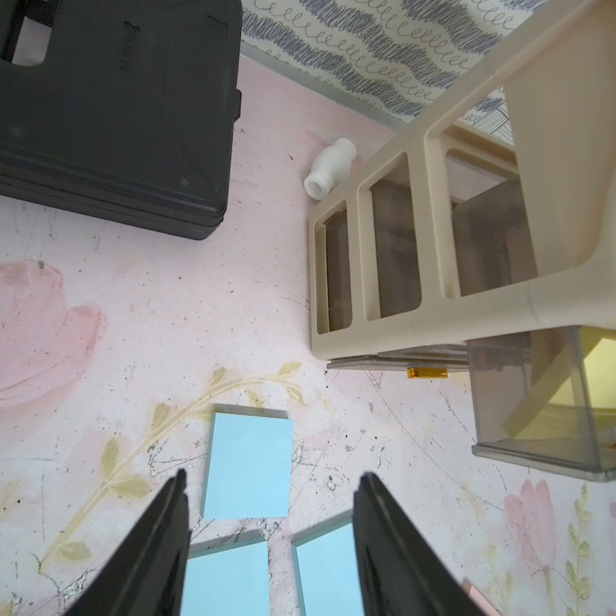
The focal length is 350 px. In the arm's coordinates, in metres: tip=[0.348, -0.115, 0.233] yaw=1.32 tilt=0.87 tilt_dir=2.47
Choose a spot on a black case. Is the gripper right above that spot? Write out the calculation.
Black case: pixel (99, 131)
Where the gripper would land: (157, 443)
Offset right in the picture ≈ -0.070 m
Offset up in the picture ≈ 0.203 m
Picture right, in the arm's axes = (cos(yaw), sin(yaw)) = (cos(1.32), sin(1.32)) = (0.248, 0.969)
Picture up, in the arm's axes = (-sin(yaw), cos(yaw)) = (-0.969, 0.248)
Move = offset right * picture right + offset up * picture up = -0.070 * (0.248, 0.969) + 0.203 * (-0.969, 0.248) = (-0.214, -0.017) m
Target = tip + move = (0.348, -0.115) + (-0.214, -0.017) = (0.134, -0.132) m
Distance to move = sqrt((-0.214)^2 + (-0.017)^2) = 0.215 m
Lined up (within 0.02 m)? 0.215 >= 0.02, so no
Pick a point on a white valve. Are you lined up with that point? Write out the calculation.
White valve: pixel (332, 163)
Where the gripper would land: (157, 443)
Offset right in the picture ≈ 0.156 m
Offset up in the picture ≈ 0.271 m
Picture right, in the arm's axes = (cos(yaw), sin(yaw)) = (cos(1.32), sin(1.32)) = (0.248, 0.969)
Picture up, in the arm's axes = (-sin(yaw), cos(yaw)) = (-0.969, 0.248)
Move = offset right * picture right + offset up * picture up = 0.156 * (0.248, 0.969) + 0.271 * (-0.969, 0.248) = (-0.224, 0.218) m
Target = tip + move = (0.348, -0.115) + (-0.224, 0.218) = (0.124, 0.103) m
Distance to move = sqrt((-0.224)^2 + 0.218^2) = 0.313 m
Lined up (within 0.02 m)? 0.313 >= 0.02, so no
